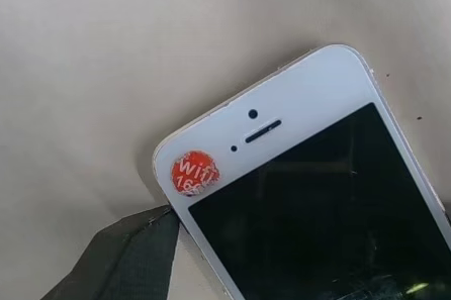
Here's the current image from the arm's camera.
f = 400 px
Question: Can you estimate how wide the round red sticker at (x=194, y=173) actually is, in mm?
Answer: 11 mm, roughly.

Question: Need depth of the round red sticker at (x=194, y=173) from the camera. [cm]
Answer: Approximately 9.5 cm.

